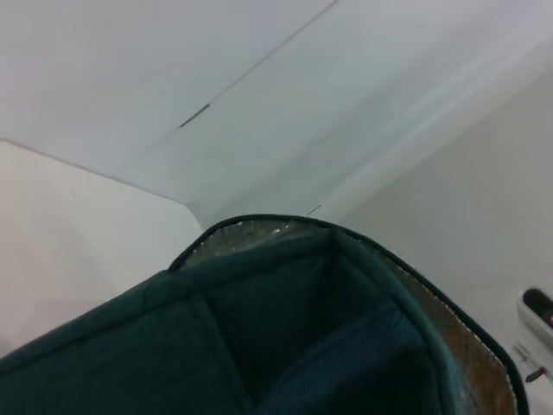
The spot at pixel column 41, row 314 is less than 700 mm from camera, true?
Yes
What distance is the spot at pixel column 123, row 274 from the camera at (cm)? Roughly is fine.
The depth is 50 cm.
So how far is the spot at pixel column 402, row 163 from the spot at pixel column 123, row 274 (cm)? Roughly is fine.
112 cm
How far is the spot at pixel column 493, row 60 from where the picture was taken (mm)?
1118 mm.
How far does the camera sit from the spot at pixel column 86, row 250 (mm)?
Roughly 470 mm.
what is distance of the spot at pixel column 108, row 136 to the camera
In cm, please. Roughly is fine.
Approximately 54 cm.
